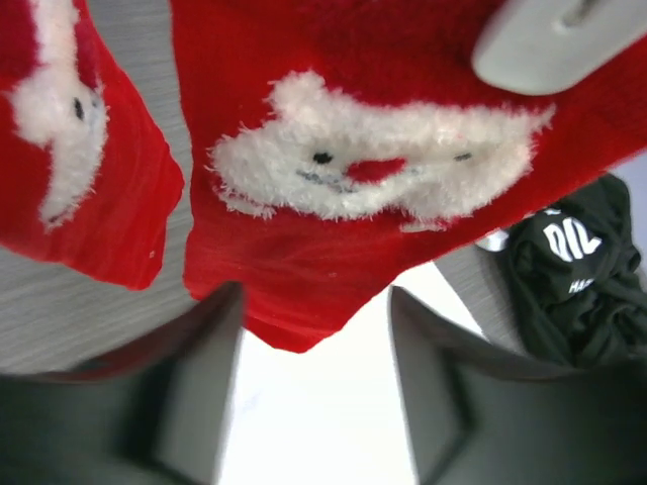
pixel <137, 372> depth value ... 0.07 metres.
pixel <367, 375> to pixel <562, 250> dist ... 0.26 metres.
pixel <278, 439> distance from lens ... 0.31 metres.
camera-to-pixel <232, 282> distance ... 0.14 metres.
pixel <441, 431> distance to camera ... 0.08 metres.
